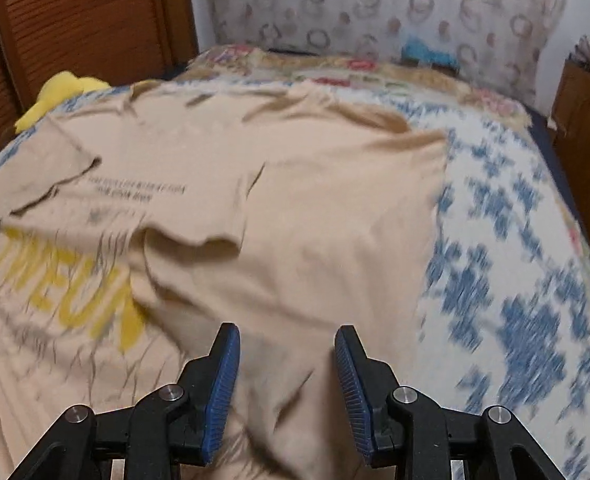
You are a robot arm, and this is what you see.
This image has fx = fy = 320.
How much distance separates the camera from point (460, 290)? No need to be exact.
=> Around 154 mm.
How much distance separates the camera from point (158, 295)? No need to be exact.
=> Around 156 mm.
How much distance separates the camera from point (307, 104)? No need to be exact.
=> Around 282 mm.
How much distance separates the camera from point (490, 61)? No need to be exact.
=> Around 1419 mm.
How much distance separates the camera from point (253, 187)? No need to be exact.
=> Around 212 mm.
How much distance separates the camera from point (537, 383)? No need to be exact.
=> Around 115 mm.
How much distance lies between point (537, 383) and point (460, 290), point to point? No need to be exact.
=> 67 mm
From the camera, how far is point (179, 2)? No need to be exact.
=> Around 1617 mm.
